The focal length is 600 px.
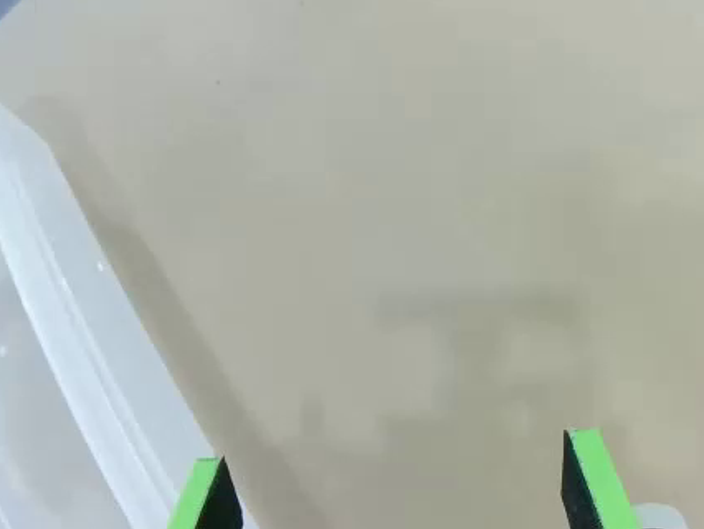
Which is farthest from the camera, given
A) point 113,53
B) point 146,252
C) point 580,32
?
point 113,53

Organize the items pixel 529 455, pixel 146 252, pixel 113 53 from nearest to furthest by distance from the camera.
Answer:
1. pixel 529 455
2. pixel 146 252
3. pixel 113 53

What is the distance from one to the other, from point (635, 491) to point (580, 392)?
0.05 m

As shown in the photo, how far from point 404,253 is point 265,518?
131 mm

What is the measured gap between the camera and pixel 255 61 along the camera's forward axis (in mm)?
283

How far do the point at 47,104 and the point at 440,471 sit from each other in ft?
0.94

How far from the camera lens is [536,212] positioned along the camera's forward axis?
24.4 cm

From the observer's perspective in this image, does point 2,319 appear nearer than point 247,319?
No

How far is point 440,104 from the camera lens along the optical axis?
0.852 feet

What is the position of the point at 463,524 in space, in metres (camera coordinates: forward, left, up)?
(0.229, -0.046, -0.108)

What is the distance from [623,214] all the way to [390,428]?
0.13 m

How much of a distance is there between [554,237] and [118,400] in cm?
18.0

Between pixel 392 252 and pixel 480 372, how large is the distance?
0.06 metres

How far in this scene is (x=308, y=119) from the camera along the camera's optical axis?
10.69 inches

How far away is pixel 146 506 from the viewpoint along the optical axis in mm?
156

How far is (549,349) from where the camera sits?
234 millimetres

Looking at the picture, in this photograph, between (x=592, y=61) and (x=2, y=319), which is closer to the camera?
(x=592, y=61)

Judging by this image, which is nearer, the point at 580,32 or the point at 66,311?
the point at 66,311

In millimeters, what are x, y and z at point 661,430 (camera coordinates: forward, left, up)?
(218, -128, -68)

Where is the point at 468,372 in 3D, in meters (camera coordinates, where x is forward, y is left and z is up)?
(0.239, -0.048, -0.044)

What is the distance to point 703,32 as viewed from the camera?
0.24 meters

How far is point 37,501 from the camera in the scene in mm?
273

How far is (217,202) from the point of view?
0.28 meters
